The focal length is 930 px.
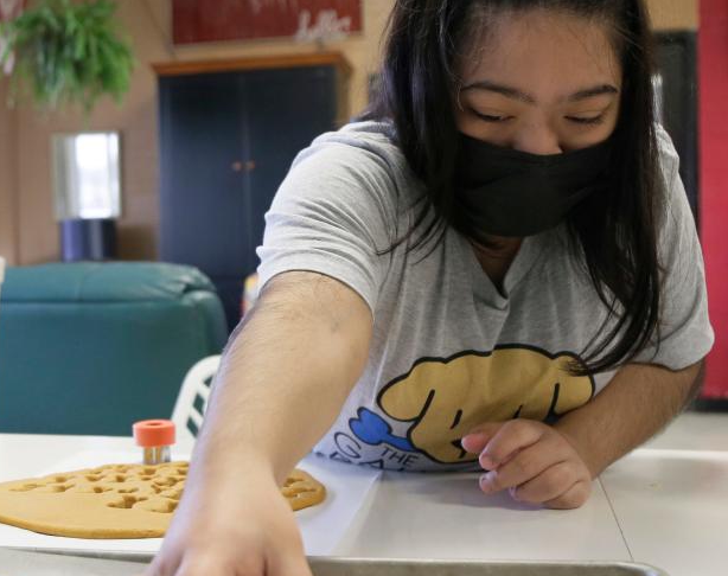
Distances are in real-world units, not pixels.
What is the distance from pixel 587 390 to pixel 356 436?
0.28 m

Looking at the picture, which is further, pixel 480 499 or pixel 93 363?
pixel 93 363

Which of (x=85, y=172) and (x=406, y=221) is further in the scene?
(x=85, y=172)

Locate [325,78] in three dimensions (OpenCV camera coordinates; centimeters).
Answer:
(-21, -111, 495)

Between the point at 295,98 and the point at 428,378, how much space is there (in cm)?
411

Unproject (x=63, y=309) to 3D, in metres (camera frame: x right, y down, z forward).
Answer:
(-0.71, 0.05, 2.17)

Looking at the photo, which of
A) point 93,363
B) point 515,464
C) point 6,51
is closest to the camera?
point 515,464

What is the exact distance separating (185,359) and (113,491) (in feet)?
3.83

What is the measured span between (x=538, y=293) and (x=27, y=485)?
2.00 ft

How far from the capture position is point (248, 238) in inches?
199

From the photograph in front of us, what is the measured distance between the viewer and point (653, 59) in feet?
3.21

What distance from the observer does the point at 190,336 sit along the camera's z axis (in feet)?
7.01

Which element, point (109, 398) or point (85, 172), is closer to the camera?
point (109, 398)

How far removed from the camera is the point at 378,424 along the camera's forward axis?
1077 millimetres

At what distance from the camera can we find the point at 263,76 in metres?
4.99

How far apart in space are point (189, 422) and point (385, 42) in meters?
1.41

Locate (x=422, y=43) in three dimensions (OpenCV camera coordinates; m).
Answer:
(0.06, -0.24, 0.92)

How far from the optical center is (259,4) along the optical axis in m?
5.52

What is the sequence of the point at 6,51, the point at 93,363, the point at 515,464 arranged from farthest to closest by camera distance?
the point at 6,51
the point at 93,363
the point at 515,464

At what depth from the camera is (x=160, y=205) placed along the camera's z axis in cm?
528

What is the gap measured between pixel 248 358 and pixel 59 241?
213 inches

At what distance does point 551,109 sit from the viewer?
881 mm

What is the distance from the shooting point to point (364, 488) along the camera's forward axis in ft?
3.43
